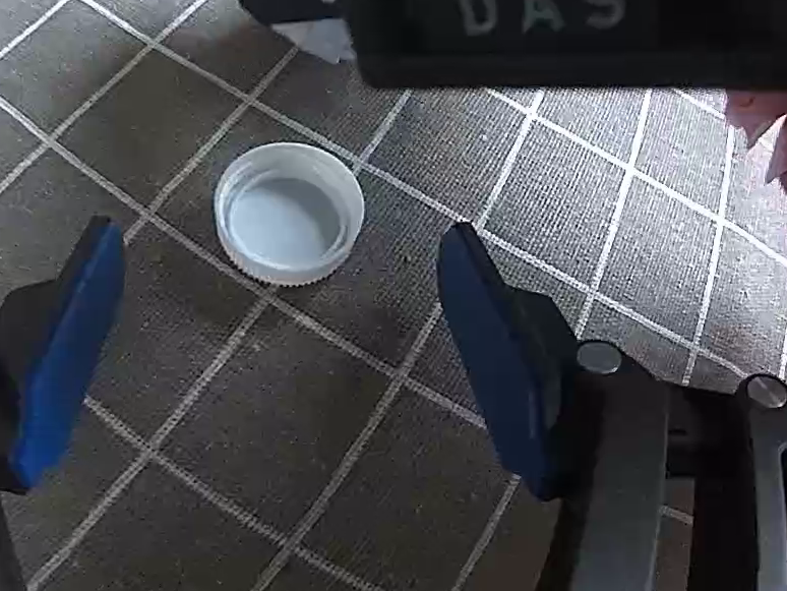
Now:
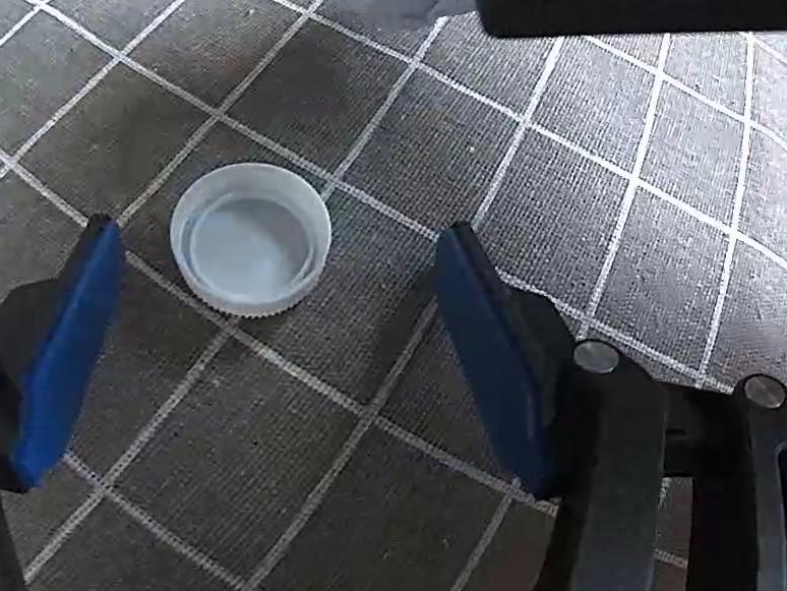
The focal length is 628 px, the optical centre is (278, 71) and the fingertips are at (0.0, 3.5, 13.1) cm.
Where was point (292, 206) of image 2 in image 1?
[323, 185]
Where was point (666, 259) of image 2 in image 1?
[661, 242]
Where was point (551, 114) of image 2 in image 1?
[554, 108]
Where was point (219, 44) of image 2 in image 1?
[247, 34]
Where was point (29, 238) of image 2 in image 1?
[69, 213]
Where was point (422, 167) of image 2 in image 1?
[440, 152]
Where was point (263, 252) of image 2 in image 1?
[299, 226]
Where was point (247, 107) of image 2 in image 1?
[277, 93]
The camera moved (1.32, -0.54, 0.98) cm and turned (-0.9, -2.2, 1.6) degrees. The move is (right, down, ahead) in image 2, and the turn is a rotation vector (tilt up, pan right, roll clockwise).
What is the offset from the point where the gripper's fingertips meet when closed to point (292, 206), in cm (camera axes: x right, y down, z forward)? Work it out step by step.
Match in image 1: (323, 185)
Lens distortion: small
With the camera's turn undone = (323, 185) rotated by (0.9, 2.2, -1.6) degrees = (350, 174)
Parallax in x = 350 - 292 = 58 px
Pixels from centre = 350 - 278 = 72 px
Depth = (focal length × move right - pixels from centre × move ahead) / parallax = (628 × 1.32 - 72 × 0.98) / 58 = (828.96 - 70.56) / 58 = 758.4 / 58 = 13.1 cm
Right of the camera = (x - centre x) × depth / focal length = (292 - 278) × 13.1 / 628 = 0.3 cm
Down from the camera = (y - centre y) × depth / focal length = (206 - 71) × 13.1 / 628 = 2.8 cm
From the fingertips = (right, down, depth) - fingertips = (0.3, 2.8, 13.1) - (0.0, 3.5, 13.1) = (0.3, -0.7, 0.0) cm
Between the fingers? yes
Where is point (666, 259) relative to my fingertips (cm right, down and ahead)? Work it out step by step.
Match in image 1: (661, 242)
Lens distortion: too large to triangulate
Depth by eye ≈ 12.1 cm
Right of the camera ≈ 9.0 cm
Down from the camera ≈ 4.4 cm
From the fingertips = (right, down, depth) - fingertips = (9.0, 4.4, 12.1) - (0.0, 3.5, 13.1) = (9.0, 0.9, -1.0) cm
Between the fingers? no
